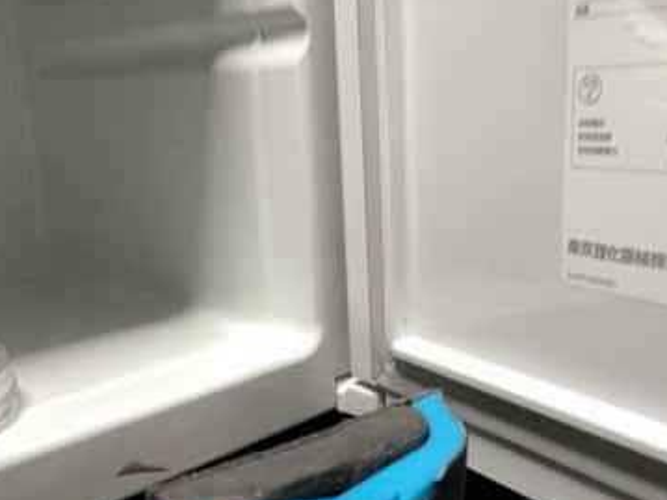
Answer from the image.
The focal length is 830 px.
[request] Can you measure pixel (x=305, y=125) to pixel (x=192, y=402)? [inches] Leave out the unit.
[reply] 4.9
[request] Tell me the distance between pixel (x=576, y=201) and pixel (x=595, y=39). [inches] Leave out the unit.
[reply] 1.8
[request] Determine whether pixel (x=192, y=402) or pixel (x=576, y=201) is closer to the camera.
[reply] pixel (x=576, y=201)
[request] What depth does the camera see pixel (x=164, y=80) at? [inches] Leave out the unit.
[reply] 17.4
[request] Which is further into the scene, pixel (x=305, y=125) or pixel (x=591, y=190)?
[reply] pixel (x=305, y=125)
